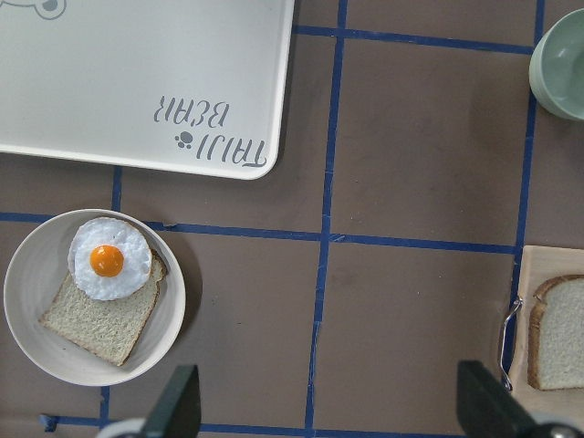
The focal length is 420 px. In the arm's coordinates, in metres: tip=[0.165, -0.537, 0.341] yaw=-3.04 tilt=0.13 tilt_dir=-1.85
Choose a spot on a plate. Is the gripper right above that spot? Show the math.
Plate: at (27, 283)
Spot straight below the gripper: (291, 271)
Gap right in the picture ~ -0.297 m
Gap up in the picture ~ -0.003 m
Picture right, in the arm's axes = (cos(yaw), sin(yaw)) = (cos(-3.04), sin(-3.04)) = (-0.995, -0.101)
Picture up, in the arm's axes = (-sin(yaw), cos(yaw)) = (0.101, -0.995)
Move = gap right * picture right + gap up * picture up = -0.297 * (-0.995, -0.101) + (-0.003) * (0.101, -0.995) = (0.295, 0.033) m
Target = tip + move = (0.165, -0.537) + (0.295, 0.033) = (0.460, -0.504) m
Distance to move = sqrt(0.295**2 + 0.033**2) = 0.297 m
Lined up (within 0.02 m)? 0.297 >= 0.02, so no
